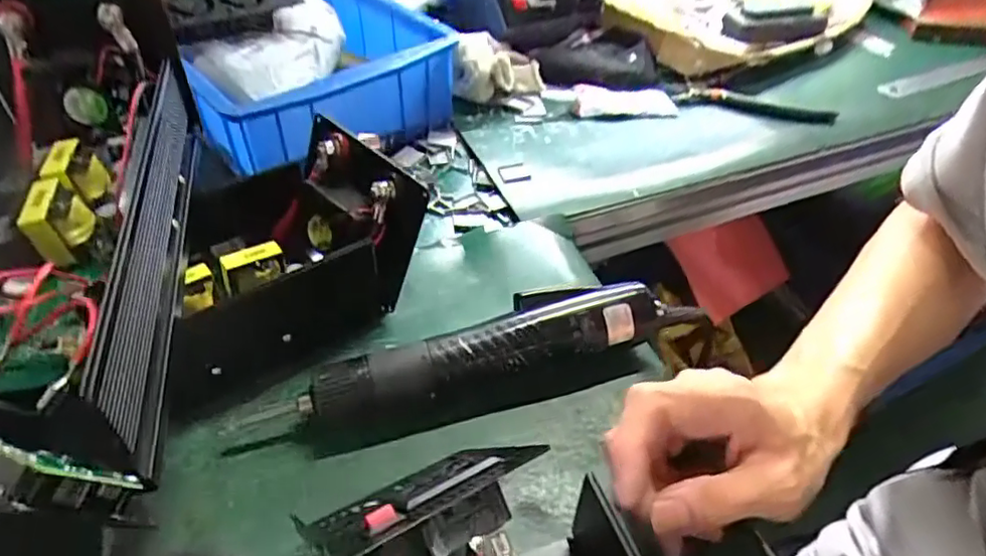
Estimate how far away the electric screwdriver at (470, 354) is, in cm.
34.1
